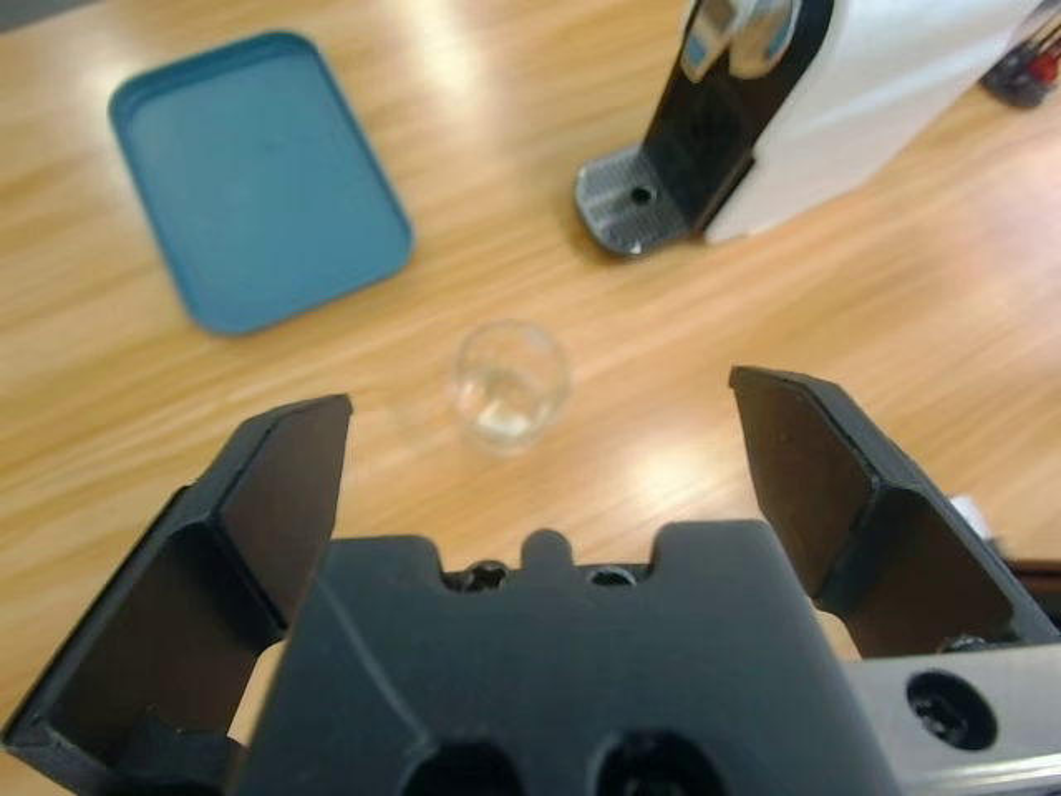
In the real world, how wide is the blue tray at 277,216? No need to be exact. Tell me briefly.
Just about 17 centimetres.
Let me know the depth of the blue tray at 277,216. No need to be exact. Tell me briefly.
37 centimetres from the camera.
